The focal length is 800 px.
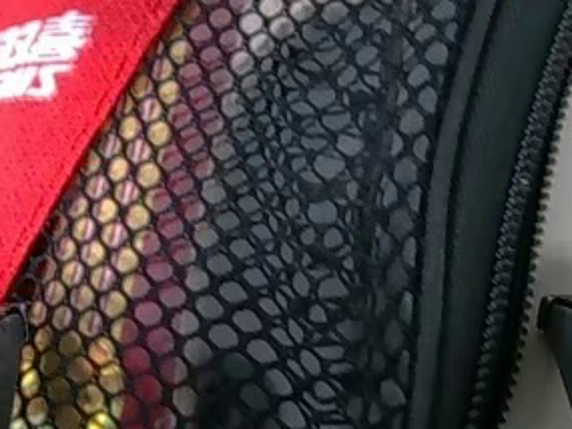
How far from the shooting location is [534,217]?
10.2 centimetres

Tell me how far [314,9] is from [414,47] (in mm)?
18

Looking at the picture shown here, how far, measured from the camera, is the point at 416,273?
0.094 meters

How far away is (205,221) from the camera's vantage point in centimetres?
10.6

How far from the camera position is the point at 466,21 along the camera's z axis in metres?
0.102

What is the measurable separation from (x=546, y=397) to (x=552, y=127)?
0.034 metres

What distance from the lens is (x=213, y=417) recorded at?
0.096m

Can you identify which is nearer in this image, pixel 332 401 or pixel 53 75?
pixel 332 401

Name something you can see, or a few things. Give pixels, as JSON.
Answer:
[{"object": "mesh pocket", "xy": [227, 177]}]

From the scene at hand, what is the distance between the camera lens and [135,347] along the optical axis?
10.3 centimetres

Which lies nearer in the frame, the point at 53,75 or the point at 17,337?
the point at 17,337

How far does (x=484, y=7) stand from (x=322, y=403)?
0.053m

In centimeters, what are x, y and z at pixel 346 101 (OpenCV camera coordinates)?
(0.8, -1.5, 10.6)

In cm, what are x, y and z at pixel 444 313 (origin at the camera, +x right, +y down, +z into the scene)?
(1.8, 1.2, 9.3)

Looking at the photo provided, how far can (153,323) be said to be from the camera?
10.3 centimetres

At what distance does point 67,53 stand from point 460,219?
6.7cm

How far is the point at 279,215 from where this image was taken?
103 mm
